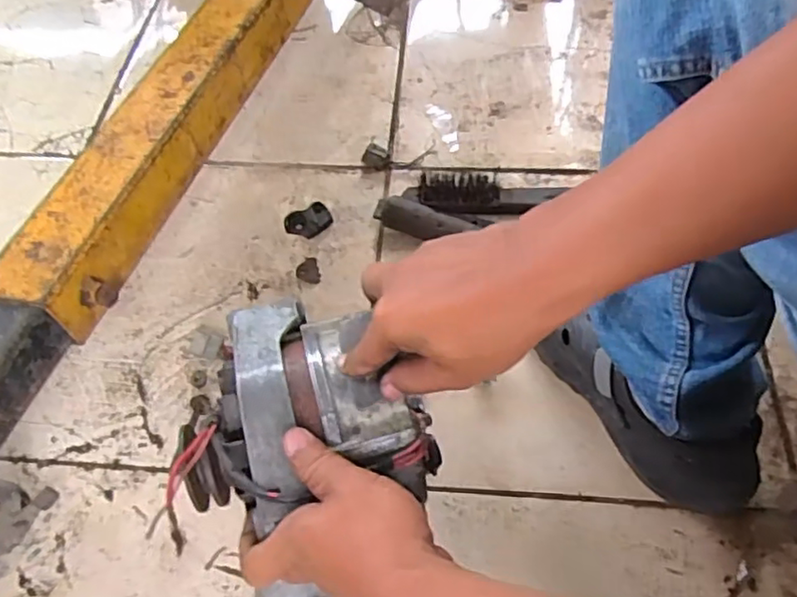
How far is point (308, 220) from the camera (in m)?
0.759
